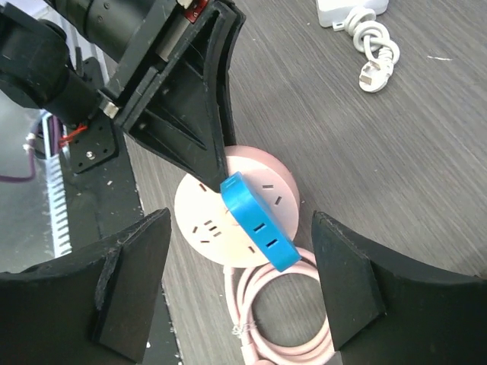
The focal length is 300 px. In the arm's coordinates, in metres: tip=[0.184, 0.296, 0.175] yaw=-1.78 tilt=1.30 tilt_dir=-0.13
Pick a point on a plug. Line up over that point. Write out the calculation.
Plug: at (259, 224)
Spot straight below the gripper: (252, 231)
Gap right in the image ≈ 0.003 m
Gap up in the image ≈ 0.004 m
Image right, in the arm's axes = (cos(yaw), sin(yaw)) = (cos(-1.78), sin(-1.78)) = (-0.208, -0.978)
Image up, in the arm's axes = (-sin(yaw), cos(yaw)) = (0.978, -0.208)
Move = gap right · image right + gap up · image up = 0.003 · (-0.208, -0.978) + 0.004 · (0.978, -0.208) = (0.003, -0.004) m
Target = tip + move = (0.184, 0.296) + (0.003, -0.004) = (0.187, 0.292) m
Distance to move = √(0.003² + (-0.004)²) = 0.005 m
Already lined up (within 0.02 m)? 0.005 < 0.02, so yes
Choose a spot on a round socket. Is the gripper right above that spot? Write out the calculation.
Round socket: at (194, 213)
Spot straight below the gripper: (252, 231)
Gap right in the image ≈ -0.061 m
Gap up in the image ≈ 0.030 m
Image right, in the arm's axes = (cos(yaw), sin(yaw)) = (cos(-1.78), sin(-1.78)) = (-0.208, -0.978)
Image up, in the arm's axes = (-sin(yaw), cos(yaw)) = (0.978, -0.208)
Move = gap right · image right + gap up · image up = -0.061 · (-0.208, -0.978) + 0.030 · (0.978, -0.208) = (0.042, 0.053) m
Target = tip + move = (0.184, 0.296) + (0.042, 0.053) = (0.226, 0.349) m
Distance to move = √(0.042² + 0.053²) = 0.068 m
Lined up (within 0.02 m)? 0.068 ≥ 0.02, so no
